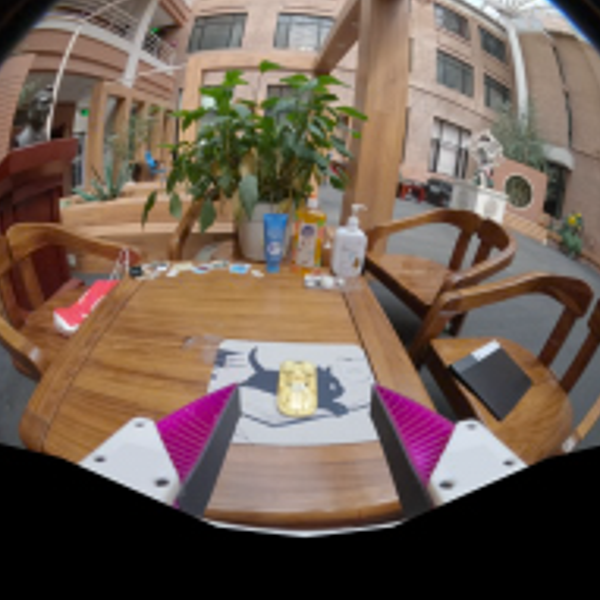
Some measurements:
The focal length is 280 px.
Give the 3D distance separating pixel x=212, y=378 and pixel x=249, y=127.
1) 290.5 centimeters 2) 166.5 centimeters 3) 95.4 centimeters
3

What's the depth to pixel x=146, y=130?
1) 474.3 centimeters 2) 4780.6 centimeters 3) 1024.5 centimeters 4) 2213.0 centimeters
1

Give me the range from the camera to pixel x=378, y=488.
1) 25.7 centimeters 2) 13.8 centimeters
1

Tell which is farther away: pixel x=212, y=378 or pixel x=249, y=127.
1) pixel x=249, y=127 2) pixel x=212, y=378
1

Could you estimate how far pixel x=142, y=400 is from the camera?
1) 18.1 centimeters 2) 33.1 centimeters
2

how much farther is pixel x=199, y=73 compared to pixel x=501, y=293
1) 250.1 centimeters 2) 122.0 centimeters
1

